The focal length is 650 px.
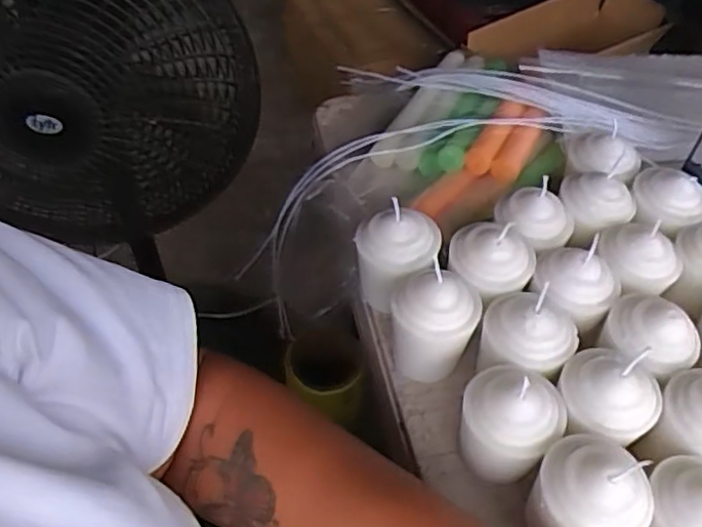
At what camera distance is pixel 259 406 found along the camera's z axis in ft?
1.228

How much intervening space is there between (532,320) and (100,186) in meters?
0.540

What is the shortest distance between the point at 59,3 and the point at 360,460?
1.744 feet

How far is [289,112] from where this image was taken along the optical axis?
6.018 feet

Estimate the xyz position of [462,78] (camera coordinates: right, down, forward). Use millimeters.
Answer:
(106, -176, 615)

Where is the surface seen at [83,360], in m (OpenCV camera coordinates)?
(-0.121, 0.044, 0.292)

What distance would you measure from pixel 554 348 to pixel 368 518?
0.497 feet

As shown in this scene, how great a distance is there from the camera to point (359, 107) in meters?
0.656

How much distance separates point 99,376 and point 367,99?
1.468 feet

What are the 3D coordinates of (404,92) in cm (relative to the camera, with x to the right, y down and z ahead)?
(5.5, -17.5, 66.1)

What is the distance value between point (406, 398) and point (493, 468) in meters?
0.079

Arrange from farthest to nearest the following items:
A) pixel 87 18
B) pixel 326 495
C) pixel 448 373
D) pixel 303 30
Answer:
pixel 303 30 → pixel 87 18 → pixel 448 373 → pixel 326 495

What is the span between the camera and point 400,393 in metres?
0.438

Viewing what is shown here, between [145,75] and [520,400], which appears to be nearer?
[520,400]

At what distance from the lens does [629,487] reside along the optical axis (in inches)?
12.73

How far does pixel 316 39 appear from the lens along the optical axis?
175.9 cm

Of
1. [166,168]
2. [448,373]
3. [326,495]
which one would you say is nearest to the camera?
[326,495]

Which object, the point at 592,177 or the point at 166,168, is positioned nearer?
the point at 592,177

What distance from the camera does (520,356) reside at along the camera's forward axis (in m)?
0.395

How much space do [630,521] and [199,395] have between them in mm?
239

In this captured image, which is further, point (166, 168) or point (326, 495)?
point (166, 168)

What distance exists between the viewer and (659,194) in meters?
0.491

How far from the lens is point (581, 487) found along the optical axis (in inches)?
13.05
